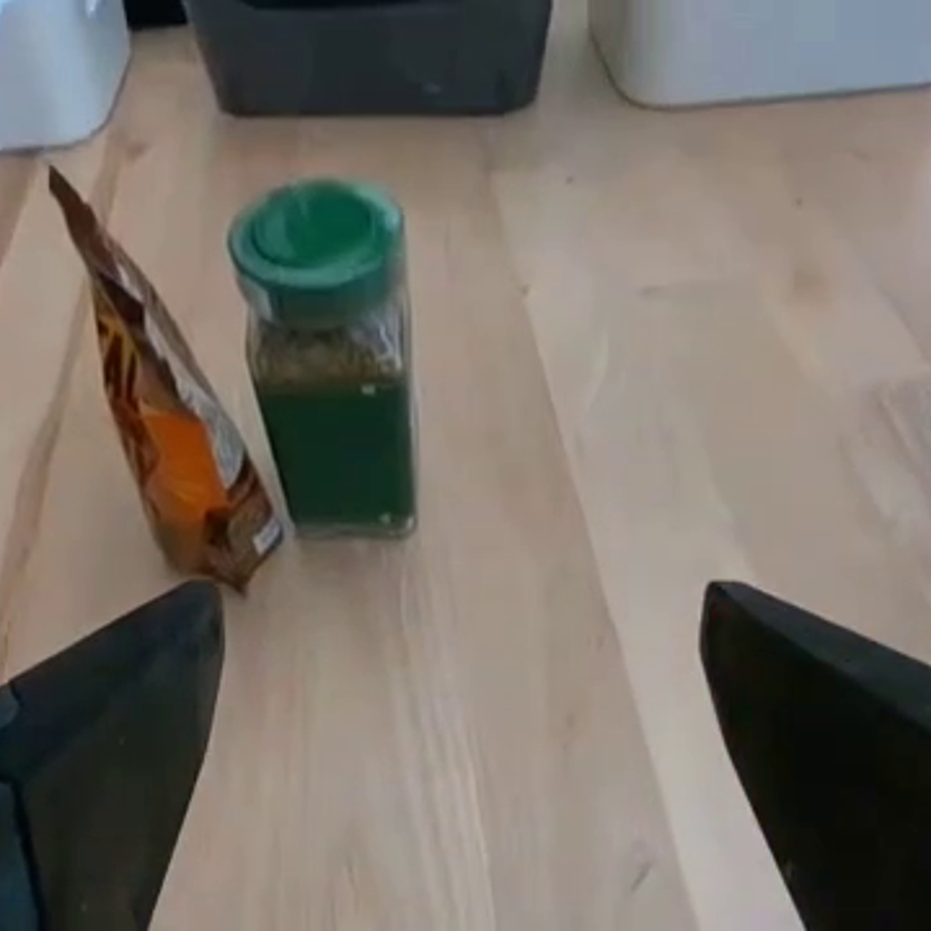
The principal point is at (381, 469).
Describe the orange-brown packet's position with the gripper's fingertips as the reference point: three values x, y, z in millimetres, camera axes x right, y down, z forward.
(-64, -32, 98)

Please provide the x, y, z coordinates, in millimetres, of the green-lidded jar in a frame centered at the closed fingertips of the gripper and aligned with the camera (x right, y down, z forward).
(-26, -46, 109)

